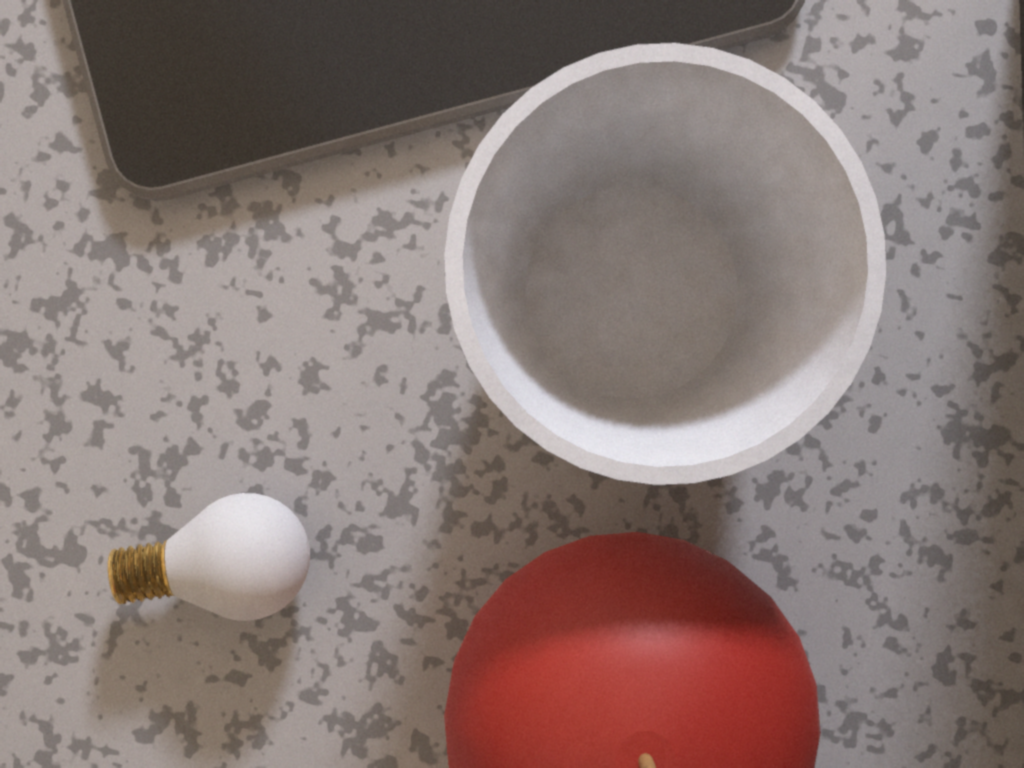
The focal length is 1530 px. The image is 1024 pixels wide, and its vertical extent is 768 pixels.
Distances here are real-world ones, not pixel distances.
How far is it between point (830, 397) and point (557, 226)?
3.58 inches

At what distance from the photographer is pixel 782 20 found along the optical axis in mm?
321

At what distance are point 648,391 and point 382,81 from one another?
0.086 m

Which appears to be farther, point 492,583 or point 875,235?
point 492,583

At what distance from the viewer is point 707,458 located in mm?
255

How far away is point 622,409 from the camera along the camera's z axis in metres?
0.308

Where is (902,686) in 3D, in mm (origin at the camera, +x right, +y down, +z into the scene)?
(84, 65, 328)

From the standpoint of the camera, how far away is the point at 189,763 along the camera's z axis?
0.328 metres

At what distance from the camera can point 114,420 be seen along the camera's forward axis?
0.328 m

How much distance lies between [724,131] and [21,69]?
15.4 cm

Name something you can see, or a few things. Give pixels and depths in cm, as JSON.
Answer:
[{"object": "cup", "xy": [665, 263], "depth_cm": 32.4}]

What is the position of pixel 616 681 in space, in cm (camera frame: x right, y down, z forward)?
(1.8, 5.1, 26.3)

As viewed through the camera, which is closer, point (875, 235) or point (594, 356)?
point (875, 235)

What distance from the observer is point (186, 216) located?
1.077 feet

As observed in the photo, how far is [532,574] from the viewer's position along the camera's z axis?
0.287m

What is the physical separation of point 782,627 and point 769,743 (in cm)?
2.4

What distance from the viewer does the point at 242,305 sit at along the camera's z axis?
0.328 meters

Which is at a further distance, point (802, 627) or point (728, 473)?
point (802, 627)
